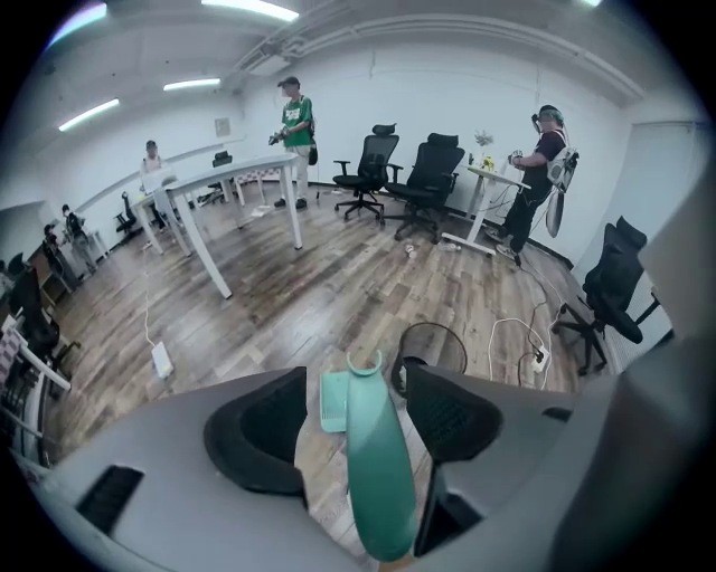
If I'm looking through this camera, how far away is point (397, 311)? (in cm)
It's roughly 95.8 centimetres from the lens.
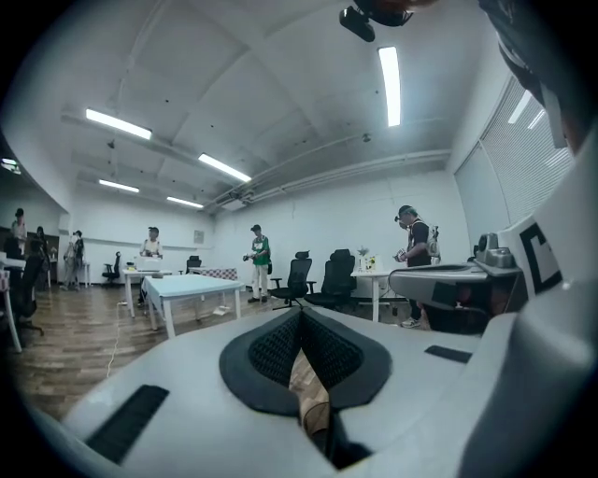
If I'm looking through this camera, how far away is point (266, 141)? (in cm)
It's roughly 289.7 centimetres from the lens.
